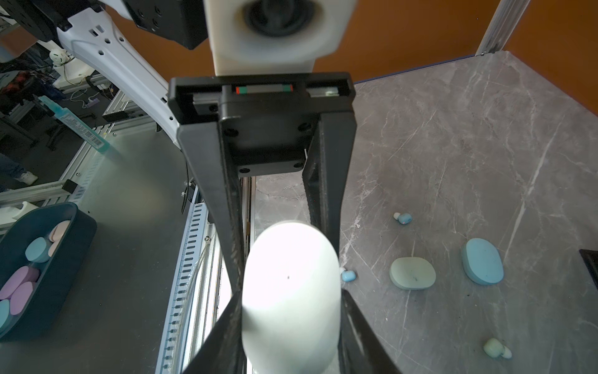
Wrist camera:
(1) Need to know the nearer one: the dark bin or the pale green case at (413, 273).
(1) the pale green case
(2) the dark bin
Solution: (1)
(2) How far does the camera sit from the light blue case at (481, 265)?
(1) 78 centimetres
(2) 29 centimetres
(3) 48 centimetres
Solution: (2)
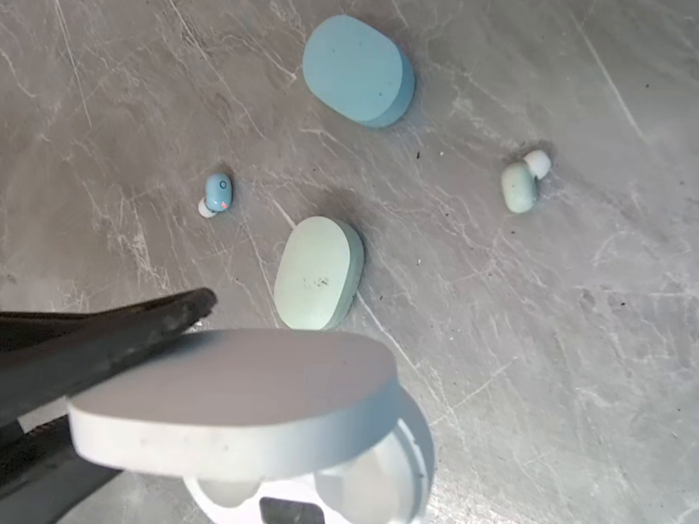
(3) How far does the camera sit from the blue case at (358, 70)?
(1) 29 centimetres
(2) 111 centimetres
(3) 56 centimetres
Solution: (1)
